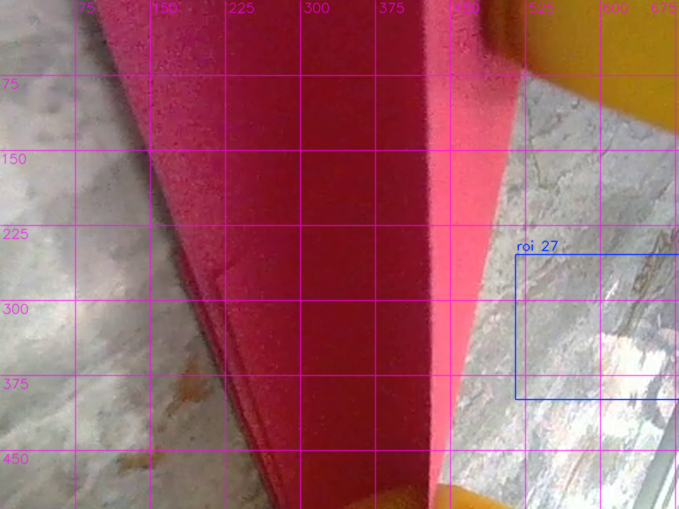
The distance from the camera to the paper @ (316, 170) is six centimetres.
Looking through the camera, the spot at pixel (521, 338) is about twelve centimetres away.
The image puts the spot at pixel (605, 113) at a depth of fourteen centimetres.
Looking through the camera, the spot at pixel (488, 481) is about twelve centimetres away.
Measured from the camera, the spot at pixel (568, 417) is fifteen centimetres away.
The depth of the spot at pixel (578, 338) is fifteen centimetres.
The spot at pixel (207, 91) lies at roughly six centimetres from the camera.
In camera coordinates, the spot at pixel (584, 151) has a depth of thirteen centimetres.
